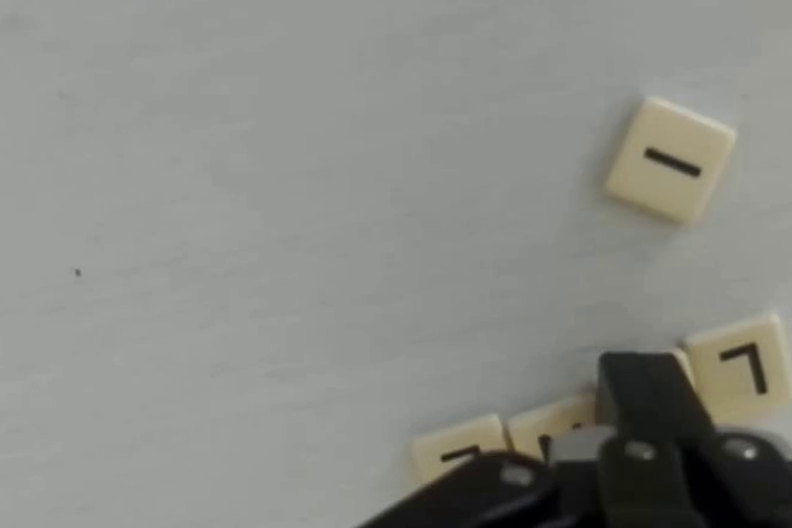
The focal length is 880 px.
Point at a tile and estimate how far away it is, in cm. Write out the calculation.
Location: (675, 151)
Endpoints: (649, 212), (692, 112)
Apparent size = sqrt((692 - 649)^2 + (212 - 112)^2) = 109 px
True size ≈ 1.9 cm
Depth = focal length * true size / apparent size = 880 * 1.9 / 109 = 15.3 cm
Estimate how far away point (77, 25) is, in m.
0.149
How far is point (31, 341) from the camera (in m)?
0.167
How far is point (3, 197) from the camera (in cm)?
15.8
